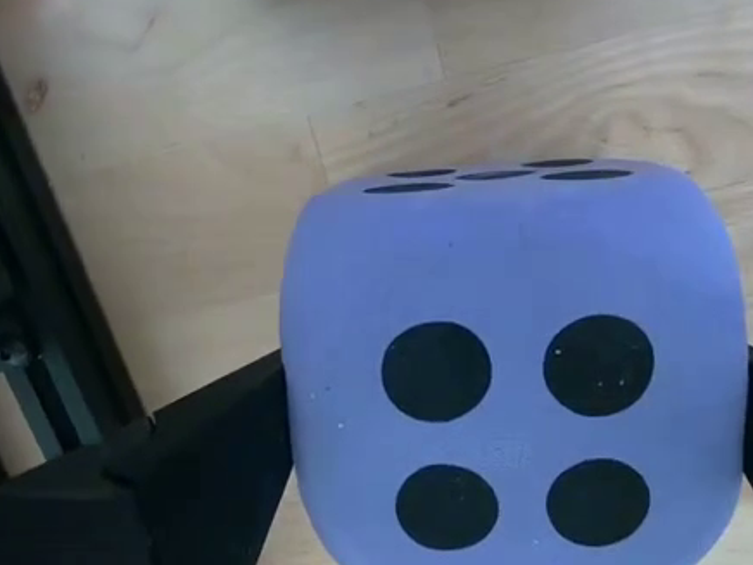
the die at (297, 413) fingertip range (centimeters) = 4
